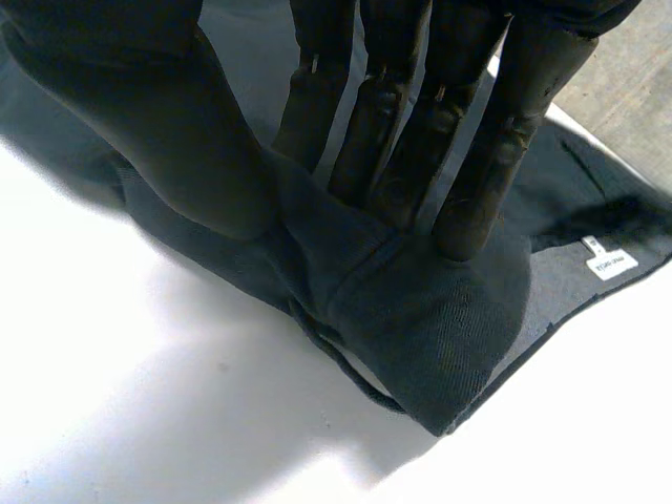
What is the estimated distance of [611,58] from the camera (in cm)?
64.4

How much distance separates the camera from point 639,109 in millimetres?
626

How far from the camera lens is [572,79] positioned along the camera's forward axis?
0.69 m

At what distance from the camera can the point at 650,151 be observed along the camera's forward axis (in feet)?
2.04

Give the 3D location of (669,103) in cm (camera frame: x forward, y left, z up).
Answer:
(60.0, -49.3, 21.2)

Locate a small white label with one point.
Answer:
[609,264]

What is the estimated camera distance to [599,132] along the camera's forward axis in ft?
2.20

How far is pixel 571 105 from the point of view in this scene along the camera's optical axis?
695mm

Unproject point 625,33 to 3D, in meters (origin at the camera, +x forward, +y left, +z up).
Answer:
(0.628, -0.449, 0.330)

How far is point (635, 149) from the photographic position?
25.04 inches

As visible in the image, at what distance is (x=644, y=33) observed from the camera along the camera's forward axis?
61.1 cm
